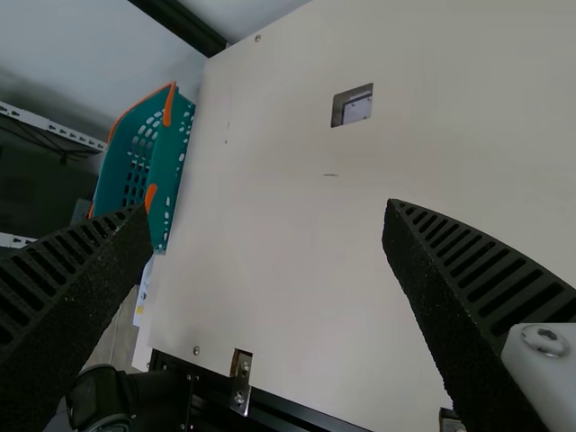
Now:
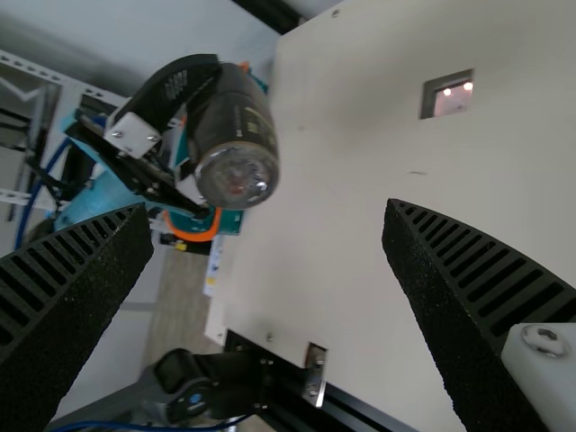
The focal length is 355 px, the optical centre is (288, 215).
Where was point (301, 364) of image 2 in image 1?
[228, 373]
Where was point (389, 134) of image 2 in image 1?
[305, 142]
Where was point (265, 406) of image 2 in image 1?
[191, 426]
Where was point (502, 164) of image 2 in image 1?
[400, 161]
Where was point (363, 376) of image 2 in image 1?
[287, 375]
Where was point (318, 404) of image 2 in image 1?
[245, 412]
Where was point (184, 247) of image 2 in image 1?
hidden
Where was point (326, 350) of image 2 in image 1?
[251, 354]
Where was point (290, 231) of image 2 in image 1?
[216, 241]
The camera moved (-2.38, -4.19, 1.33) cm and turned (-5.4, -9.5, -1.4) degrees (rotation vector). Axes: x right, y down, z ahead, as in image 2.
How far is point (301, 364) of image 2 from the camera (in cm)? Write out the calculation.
In image 1: (228, 373)
Lens distortion: small
Corrected for the turn = (228, 373) rotated by (5.4, 9.5, 1.4) degrees = (285, 332)
Shift in y = 332 - 364 = -32 px
Pixels from centre = 332 - 215 = 117 px
Depth = (focal length · move down - pixels from centre · move ahead) / shift = (355 · (-4.19) - 117 · 1.33) / (-32) = (-1487.45 - 155.61) / (-32) = -1643.06 / (-32) = 51.3 cm
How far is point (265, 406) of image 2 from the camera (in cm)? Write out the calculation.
In image 1: (191, 426)
Lens distortion: small
Corrected for the turn = (191, 426) rotated by (5.4, 9.5, 1.4) degrees = (251, 376)
Shift in y = 376 - 406 = -30 px
Pixels from centre = 376 - 215 = 161 px
Depth = (focal length · move down - pixels from centre · move ahead) / shift = (355 · (-4.19) - 161 · 1.33) / (-30) = (-1487.45 - 214.13) / (-30) = -1701.58 / (-30) = 56.7 cm
